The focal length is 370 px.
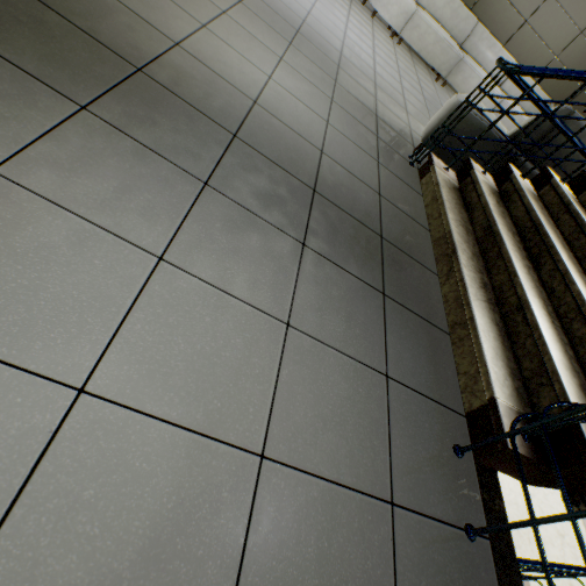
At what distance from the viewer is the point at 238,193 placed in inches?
67.1

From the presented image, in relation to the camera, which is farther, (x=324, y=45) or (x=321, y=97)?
(x=324, y=45)

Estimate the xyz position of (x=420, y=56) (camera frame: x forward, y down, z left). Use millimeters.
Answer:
(7903, -4945, -2687)

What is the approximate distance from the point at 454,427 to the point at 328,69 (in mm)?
3403

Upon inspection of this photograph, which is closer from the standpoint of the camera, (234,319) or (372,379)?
(234,319)

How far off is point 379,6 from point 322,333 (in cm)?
779

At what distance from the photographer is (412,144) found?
151 inches

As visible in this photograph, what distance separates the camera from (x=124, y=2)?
83.0 inches

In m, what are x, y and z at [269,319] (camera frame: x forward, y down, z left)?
(1.37, 0.10, 0.08)

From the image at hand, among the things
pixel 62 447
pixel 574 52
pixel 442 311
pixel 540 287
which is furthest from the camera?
pixel 574 52

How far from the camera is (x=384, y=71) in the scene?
16.6 feet

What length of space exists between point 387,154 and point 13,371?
308 cm

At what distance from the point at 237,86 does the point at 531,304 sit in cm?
214

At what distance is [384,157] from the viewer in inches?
122

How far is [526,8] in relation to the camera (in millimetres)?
7129

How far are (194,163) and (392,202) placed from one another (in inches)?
59.9

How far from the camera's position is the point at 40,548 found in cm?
71

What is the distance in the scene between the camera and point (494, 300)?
7.32 feet

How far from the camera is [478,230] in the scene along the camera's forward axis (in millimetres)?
2739

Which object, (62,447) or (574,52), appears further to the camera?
(574,52)

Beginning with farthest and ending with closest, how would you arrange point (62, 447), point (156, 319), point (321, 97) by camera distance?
1. point (321, 97)
2. point (156, 319)
3. point (62, 447)

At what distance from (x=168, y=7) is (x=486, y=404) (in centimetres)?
287

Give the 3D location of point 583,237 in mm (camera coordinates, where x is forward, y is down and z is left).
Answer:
(2608, -395, -2094)
